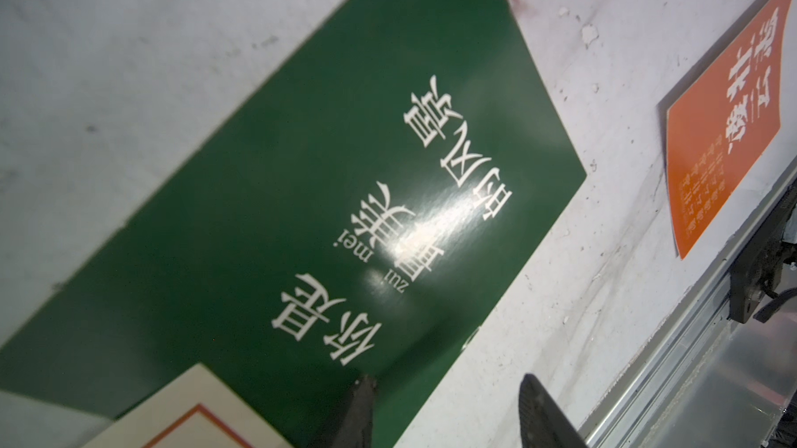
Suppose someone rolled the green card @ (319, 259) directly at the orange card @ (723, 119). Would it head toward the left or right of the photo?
right
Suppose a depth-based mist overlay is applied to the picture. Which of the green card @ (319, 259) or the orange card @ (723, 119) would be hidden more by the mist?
the orange card
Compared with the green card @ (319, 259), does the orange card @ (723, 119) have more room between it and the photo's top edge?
no
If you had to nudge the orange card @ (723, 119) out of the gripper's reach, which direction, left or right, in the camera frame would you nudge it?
right
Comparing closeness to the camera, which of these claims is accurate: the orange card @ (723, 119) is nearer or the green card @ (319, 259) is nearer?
the green card is nearer
